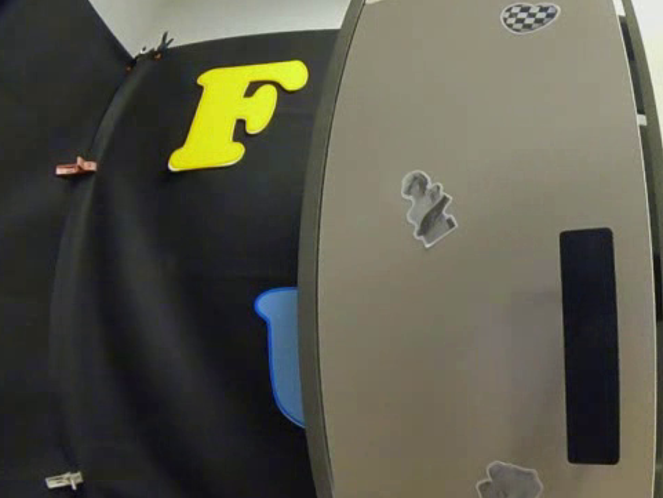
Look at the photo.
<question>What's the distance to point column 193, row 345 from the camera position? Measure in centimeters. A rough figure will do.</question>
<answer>86</answer>
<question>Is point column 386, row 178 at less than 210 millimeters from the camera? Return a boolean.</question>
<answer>false</answer>
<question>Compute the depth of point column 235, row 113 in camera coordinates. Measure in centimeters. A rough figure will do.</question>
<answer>99</answer>
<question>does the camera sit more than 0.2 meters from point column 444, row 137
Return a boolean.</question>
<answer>true</answer>
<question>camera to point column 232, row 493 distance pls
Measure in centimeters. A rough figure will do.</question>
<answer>79</answer>
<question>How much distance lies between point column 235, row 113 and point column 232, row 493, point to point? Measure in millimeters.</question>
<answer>906</answer>
